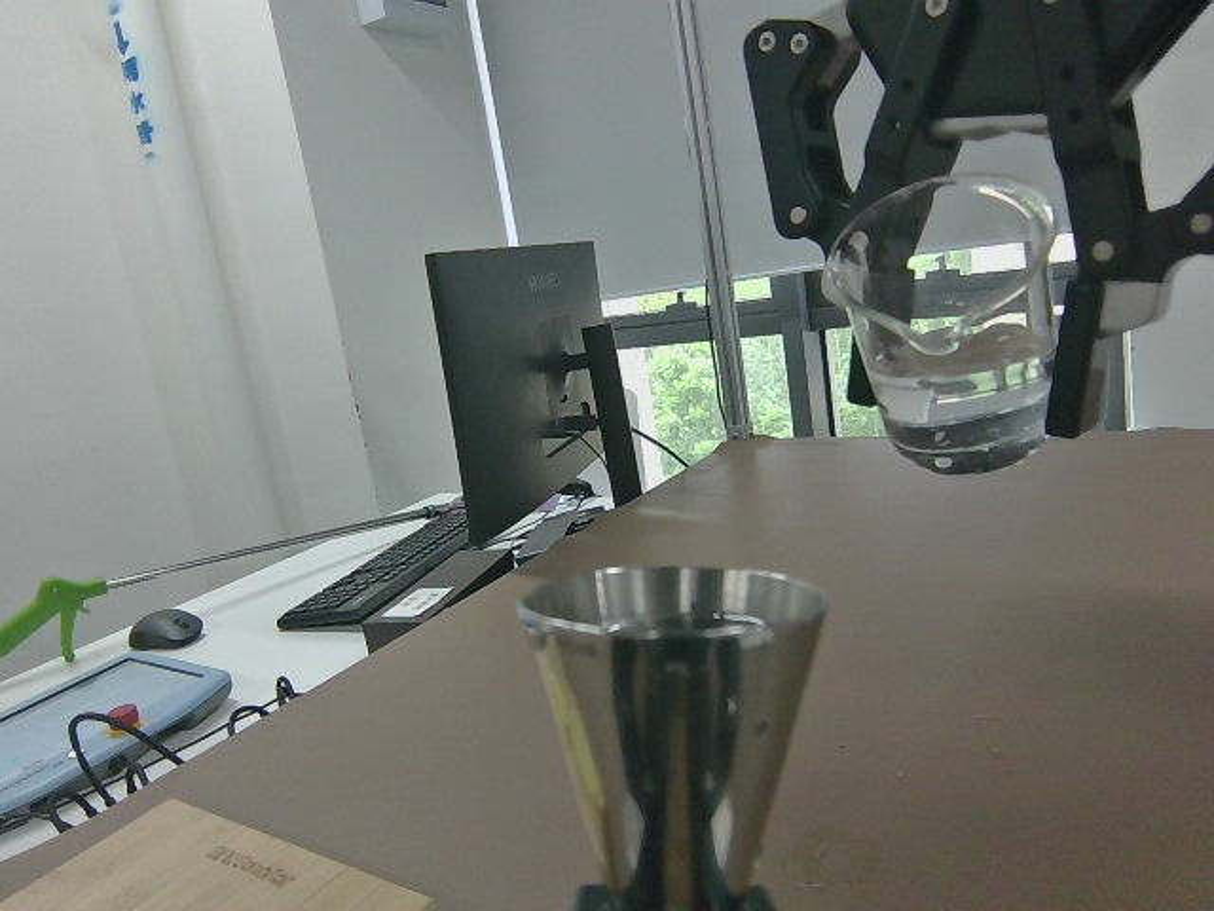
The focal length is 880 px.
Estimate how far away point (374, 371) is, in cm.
248.4
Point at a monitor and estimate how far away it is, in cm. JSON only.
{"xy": [524, 336], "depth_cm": 109.4}
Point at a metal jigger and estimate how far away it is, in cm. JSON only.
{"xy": [672, 669], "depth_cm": 11.0}
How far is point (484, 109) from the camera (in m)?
2.922
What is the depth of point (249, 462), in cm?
259.9
